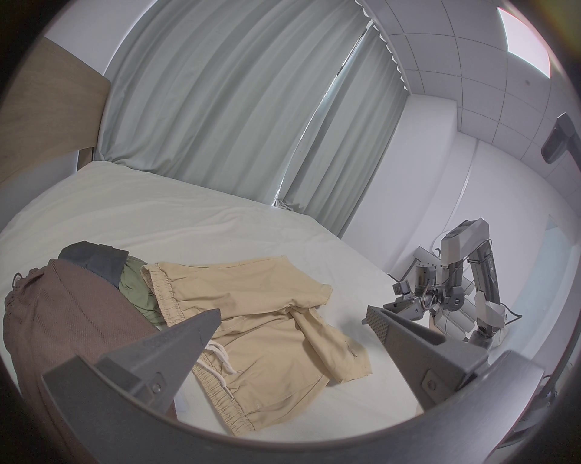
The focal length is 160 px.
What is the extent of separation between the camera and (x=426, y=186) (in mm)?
1673

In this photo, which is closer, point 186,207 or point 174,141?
point 186,207

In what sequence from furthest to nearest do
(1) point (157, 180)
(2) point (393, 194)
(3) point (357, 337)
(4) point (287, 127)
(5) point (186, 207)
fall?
(2) point (393, 194) > (4) point (287, 127) > (1) point (157, 180) > (5) point (186, 207) > (3) point (357, 337)

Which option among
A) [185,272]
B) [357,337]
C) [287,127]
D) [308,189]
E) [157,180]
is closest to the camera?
[185,272]

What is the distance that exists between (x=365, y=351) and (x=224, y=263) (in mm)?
436

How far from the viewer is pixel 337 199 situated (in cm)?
190.5

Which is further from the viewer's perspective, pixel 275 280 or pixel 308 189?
pixel 308 189

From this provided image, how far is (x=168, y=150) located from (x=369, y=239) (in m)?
2.425

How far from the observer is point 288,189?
149.8cm

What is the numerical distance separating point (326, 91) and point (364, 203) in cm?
156.1

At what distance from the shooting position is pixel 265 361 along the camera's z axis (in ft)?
0.738

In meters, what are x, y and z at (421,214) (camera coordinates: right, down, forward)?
(1.801, -0.246, 1.758)

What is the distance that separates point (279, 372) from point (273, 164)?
1.323m

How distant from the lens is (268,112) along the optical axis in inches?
38.67

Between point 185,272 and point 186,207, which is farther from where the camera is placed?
point 186,207

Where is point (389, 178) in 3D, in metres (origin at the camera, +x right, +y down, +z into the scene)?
(1.408, -0.763, 1.944)

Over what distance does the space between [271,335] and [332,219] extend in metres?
1.897

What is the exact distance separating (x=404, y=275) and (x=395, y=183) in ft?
4.499

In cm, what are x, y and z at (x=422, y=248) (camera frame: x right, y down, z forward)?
(186.9, 22.7, 181.3)

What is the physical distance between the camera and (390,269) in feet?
6.769

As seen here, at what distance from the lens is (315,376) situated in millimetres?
228

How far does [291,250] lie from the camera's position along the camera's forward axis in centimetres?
71.8

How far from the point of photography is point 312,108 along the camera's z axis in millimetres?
1126
